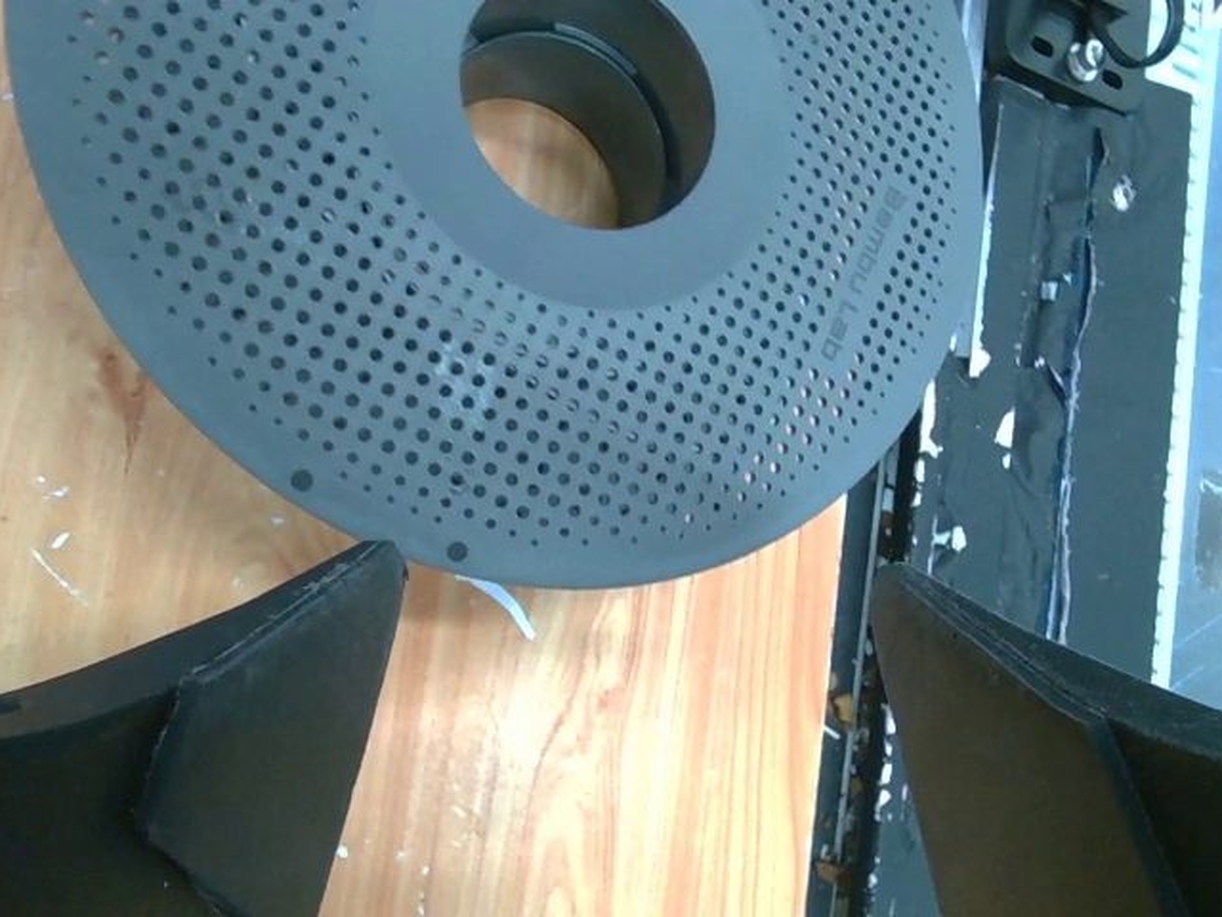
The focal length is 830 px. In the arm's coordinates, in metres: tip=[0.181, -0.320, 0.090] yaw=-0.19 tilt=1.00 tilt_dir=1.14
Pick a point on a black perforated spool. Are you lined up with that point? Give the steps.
Black perforated spool: at (564, 402)
Going straight down, the gripper lands at: (611, 566)
Error right in the picture ~ -0.010 m
Error up in the picture ~ 0.032 m
Picture right, in the arm's axes = (cos(yaw), sin(yaw)) = (cos(-0.19), sin(-0.19)) = (0.982, -0.189)
Picture up, in the arm's axes = (-sin(yaw), cos(yaw)) = (0.189, 0.982)
Move = error right * picture right + error up * picture up = -0.010 * (0.982, -0.189) + 0.032 * (0.189, 0.982) = (-0.004, 0.033) m
Target = tip + move = (0.181, -0.320) + (-0.004, 0.033) = (0.177, -0.287) m
Distance to move = sqrt((-0.004)**2 + 0.033**2) = 0.033 m
Lined up (within 0.02 m)? 0.033 >= 0.02, so no
